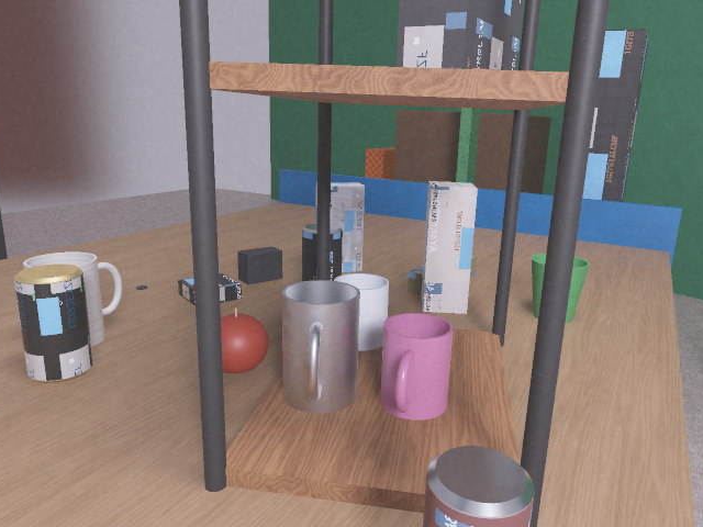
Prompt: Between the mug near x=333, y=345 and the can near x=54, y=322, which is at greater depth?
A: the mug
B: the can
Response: B: the can

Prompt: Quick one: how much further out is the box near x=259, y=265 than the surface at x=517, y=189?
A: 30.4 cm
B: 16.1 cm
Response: A: 30.4 cm

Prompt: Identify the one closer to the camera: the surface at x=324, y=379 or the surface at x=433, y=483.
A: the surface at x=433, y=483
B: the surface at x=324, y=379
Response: A: the surface at x=433, y=483

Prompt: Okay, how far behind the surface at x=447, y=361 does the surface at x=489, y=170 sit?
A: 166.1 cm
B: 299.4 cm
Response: A: 166.1 cm

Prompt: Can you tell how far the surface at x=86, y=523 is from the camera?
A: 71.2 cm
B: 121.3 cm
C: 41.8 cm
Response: C: 41.8 cm

